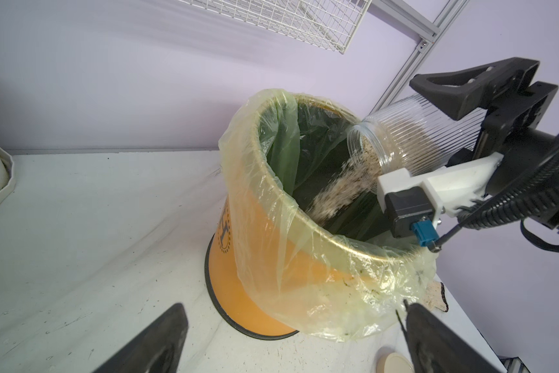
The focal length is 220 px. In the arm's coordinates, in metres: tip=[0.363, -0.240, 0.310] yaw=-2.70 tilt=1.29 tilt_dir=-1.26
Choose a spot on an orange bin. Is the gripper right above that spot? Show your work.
Orange bin: at (250, 269)
Where the gripper would land: below the image
Error right in the image ≈ -0.009 m
Error up in the image ≈ 0.057 m
Image right, in the arm's axes = (cos(yaw), sin(yaw)) = (cos(-2.70), sin(-2.70)) = (-0.904, -0.427)
Image up, in the arm's axes = (-sin(yaw), cos(yaw)) = (0.427, -0.904)
Move = error right × image right + error up × image up = -0.009 × (-0.904, -0.427) + 0.057 × (0.427, -0.904) = (0.032, -0.048) m
Goal = tip + move = (0.363, -0.240) + (0.032, -0.048) = (0.395, -0.288) m
Distance to move = √(0.032² + (-0.048)²) = 0.058 m
Lined up (within 0.02 m)? 0.058 ≥ 0.02, so no
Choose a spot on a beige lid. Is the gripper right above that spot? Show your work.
Beige lid: at (394, 371)
Where the gripper would land: below the image
Error right in the image ≈ 0.315 m
Error up in the image ≈ 0.038 m
Image right, in the arm's axes = (cos(yaw), sin(yaw)) = (cos(-2.70), sin(-2.70)) = (-0.904, -0.427)
Image up, in the arm's axes = (-sin(yaw), cos(yaw)) = (0.427, -0.904)
Move = error right × image right + error up × image up = 0.315 × (-0.904, -0.427) + 0.038 × (0.427, -0.904) = (-0.269, -0.169) m
Goal = tip + move = (0.363, -0.240) + (-0.269, -0.169) = (0.094, -0.409) m
Distance to move = √((-0.269)² + (-0.169)²) = 0.318 m
Lined up (within 0.02 m)? 0.318 ≥ 0.02, so no
